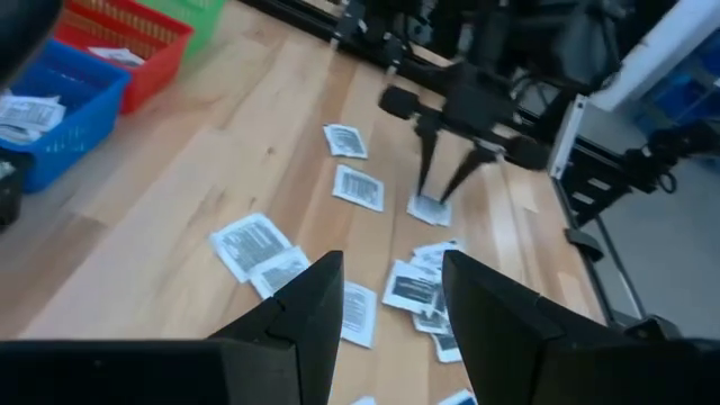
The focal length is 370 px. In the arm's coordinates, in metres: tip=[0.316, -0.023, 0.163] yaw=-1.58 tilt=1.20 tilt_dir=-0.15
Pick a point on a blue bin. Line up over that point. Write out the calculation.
Blue bin: at (65, 73)
Spot straight below the gripper: below the picture
Error right in the picture ~ -0.228 m
Error up in the picture ~ 0.223 m
Picture right, in the arm's axes = (cos(yaw), sin(yaw)) = (cos(-1.58), sin(-1.58)) = (-0.009, -1.000)
Picture up, in the arm's axes = (-sin(yaw), cos(yaw)) = (1.000, -0.009)
Move = error right * picture right + error up * picture up = -0.228 * (-0.009, -1.000) + 0.223 * (1.000, -0.009) = (0.225, 0.226) m
New position = tip + move = (0.316, -0.023) + (0.225, 0.226) = (0.541, 0.203) m
Length of the move = sqrt(0.225**2 + 0.226**2) = 0.319 m
Lined up already (within 0.02 m)? 0.319 >= 0.02, so no
